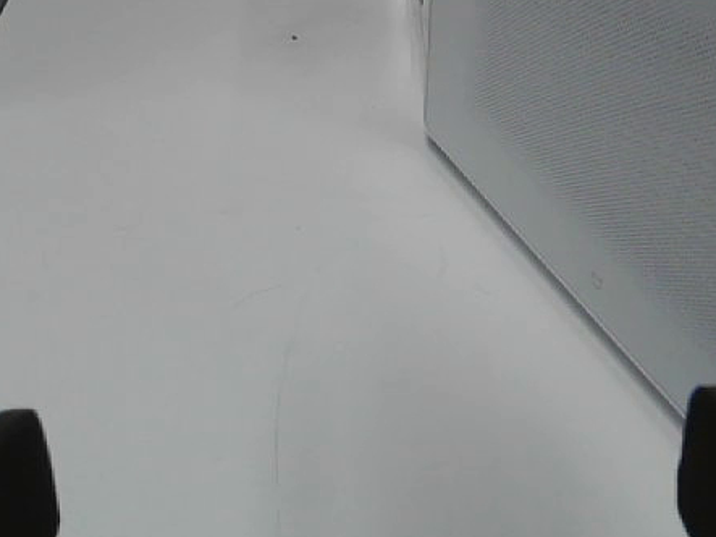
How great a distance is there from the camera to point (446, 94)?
493mm

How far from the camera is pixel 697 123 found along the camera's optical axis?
1.038 ft

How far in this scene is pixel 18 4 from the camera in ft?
2.218

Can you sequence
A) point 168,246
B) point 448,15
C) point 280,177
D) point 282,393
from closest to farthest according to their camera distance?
point 282,393 < point 448,15 < point 168,246 < point 280,177

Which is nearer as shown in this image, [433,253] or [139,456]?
[139,456]

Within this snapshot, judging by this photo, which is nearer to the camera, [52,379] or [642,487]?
[642,487]

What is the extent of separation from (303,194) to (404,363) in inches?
5.74

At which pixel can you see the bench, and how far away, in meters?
(178, 251), 0.489 meters

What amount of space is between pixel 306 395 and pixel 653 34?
238mm

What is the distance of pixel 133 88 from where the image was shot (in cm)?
59.7

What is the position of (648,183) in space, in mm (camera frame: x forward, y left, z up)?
(355, -129, 38)

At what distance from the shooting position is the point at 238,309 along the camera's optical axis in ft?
1.500

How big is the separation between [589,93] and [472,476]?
0.190m

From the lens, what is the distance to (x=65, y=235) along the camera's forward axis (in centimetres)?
50.1

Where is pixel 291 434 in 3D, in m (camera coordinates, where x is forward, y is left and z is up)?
(0.404, 0.034, -0.084)

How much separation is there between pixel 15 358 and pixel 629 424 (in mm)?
328

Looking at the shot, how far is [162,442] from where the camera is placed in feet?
1.323

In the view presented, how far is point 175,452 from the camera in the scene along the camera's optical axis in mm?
400
